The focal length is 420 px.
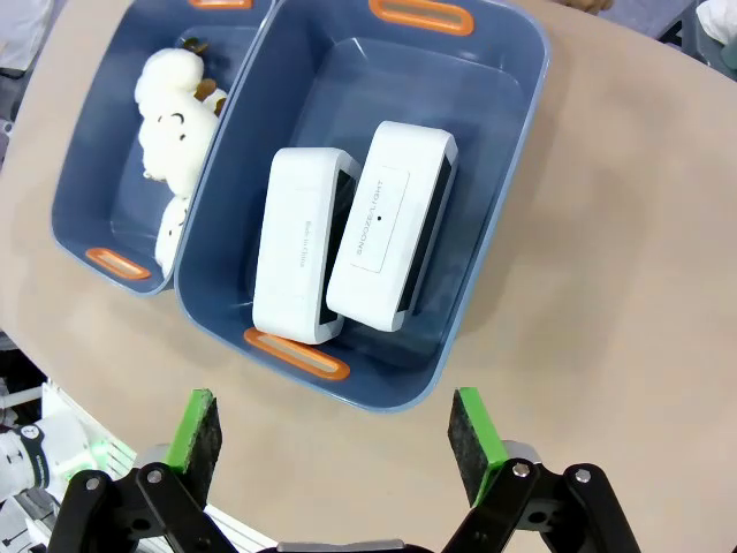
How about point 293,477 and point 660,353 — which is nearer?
point 660,353

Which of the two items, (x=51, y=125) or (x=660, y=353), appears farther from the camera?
(x=51, y=125)

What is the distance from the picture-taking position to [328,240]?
265 mm

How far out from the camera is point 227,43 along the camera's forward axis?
0.352 meters

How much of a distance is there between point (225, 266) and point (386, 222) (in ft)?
0.476

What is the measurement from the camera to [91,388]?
16.24 inches

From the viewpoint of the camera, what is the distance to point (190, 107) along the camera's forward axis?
30.9 centimetres

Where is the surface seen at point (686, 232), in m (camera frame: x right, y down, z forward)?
(0.267, -0.044, 0.276)

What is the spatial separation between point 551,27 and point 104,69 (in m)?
0.424

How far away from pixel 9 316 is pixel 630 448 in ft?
2.595

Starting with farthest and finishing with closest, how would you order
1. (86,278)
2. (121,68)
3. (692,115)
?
1. (86,278)
2. (121,68)
3. (692,115)

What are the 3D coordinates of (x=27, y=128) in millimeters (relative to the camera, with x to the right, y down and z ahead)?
(-514, -235, 440)

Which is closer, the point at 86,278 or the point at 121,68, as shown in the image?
the point at 121,68

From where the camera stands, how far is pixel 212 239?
0.967ft

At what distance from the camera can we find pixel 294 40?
28.5cm

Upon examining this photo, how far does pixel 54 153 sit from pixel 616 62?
650 mm

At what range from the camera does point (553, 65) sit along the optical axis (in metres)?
0.295

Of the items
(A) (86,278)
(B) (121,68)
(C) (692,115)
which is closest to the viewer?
(C) (692,115)

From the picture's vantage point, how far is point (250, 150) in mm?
299

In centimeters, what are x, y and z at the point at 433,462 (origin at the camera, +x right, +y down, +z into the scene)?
(5.5, 15.1, 32.9)

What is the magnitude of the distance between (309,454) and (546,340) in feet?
0.745

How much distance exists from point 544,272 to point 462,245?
6.9 cm

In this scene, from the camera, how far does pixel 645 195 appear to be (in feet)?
0.932
